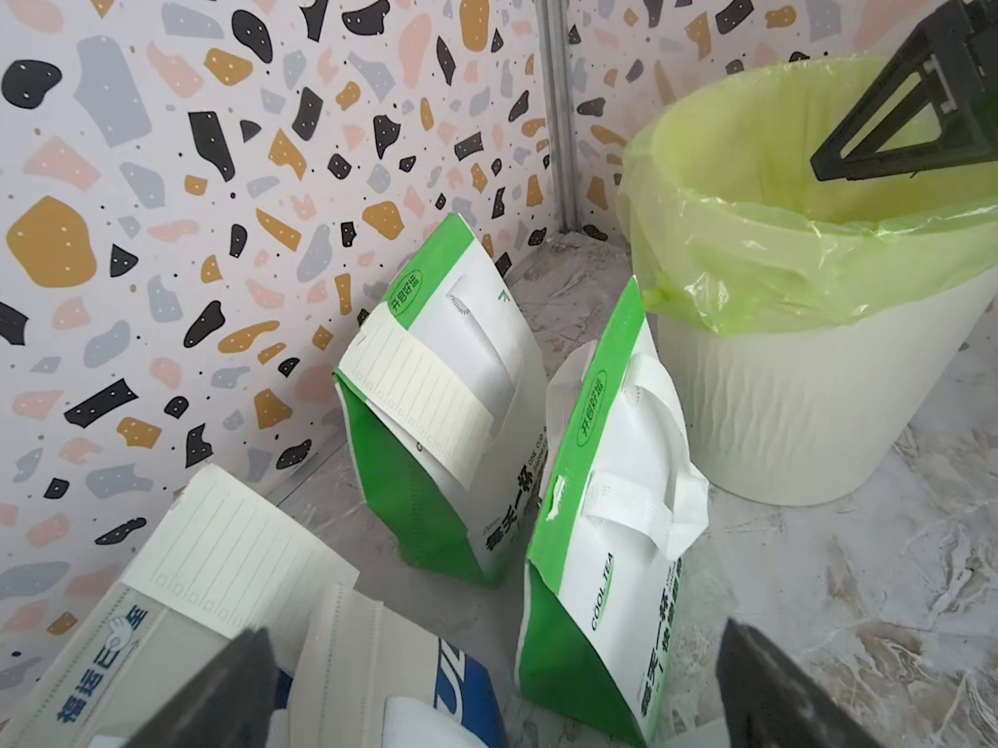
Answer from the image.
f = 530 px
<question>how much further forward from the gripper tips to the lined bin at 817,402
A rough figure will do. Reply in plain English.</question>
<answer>Close to 0.26m.</answer>
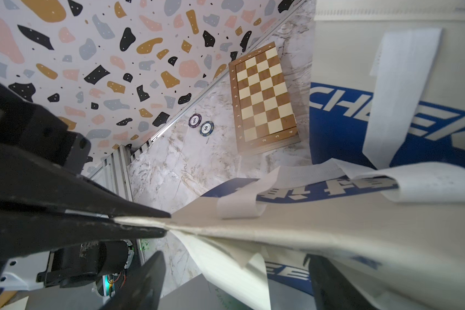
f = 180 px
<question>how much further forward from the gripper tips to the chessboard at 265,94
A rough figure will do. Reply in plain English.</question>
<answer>Close to 0.33m.</answer>
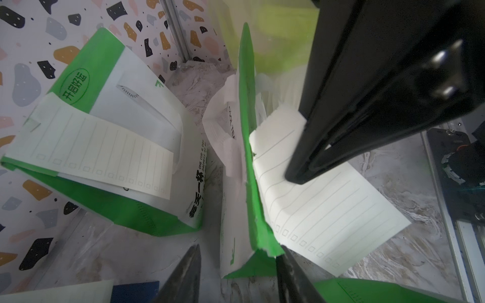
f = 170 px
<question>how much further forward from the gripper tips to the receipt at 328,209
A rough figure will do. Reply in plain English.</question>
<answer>Close to 0.02m.</answer>
